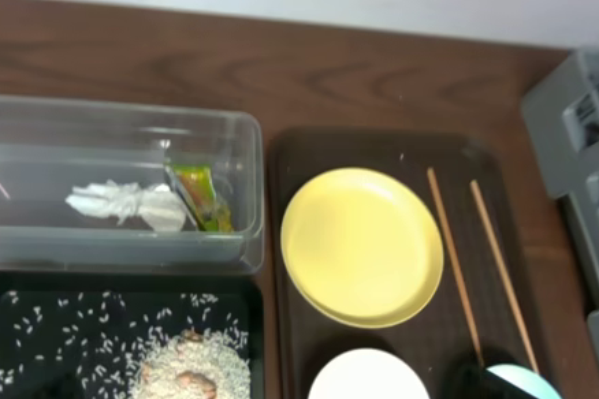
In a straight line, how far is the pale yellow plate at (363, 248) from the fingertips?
Approx. 16.8 in
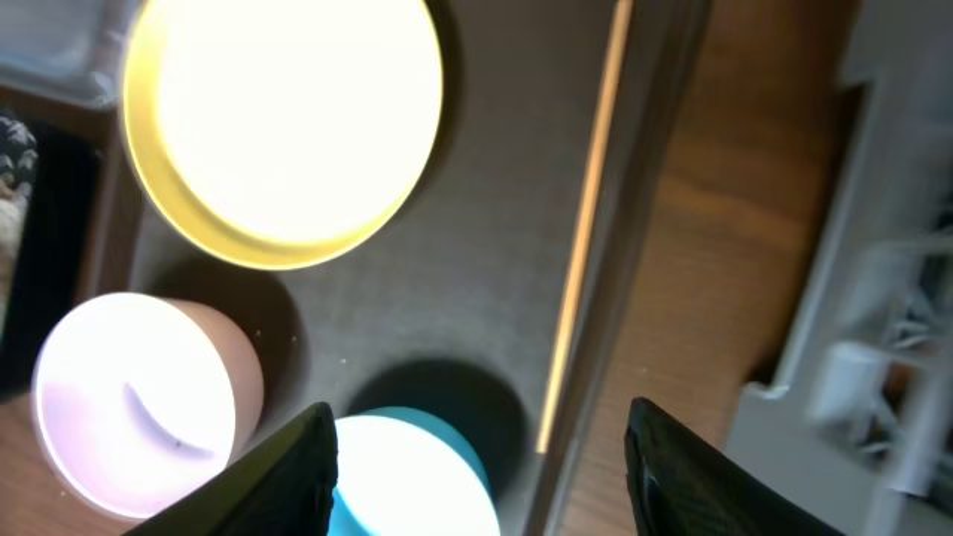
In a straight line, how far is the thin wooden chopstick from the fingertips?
Approx. 6.7 in
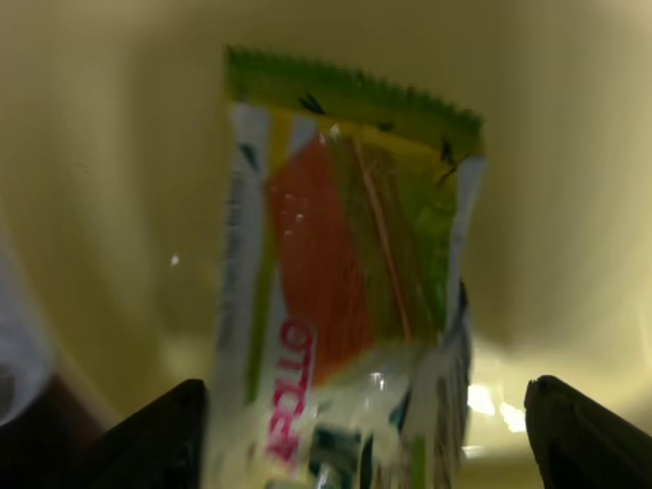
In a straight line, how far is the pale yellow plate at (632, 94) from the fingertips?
Approx. 3.3 in
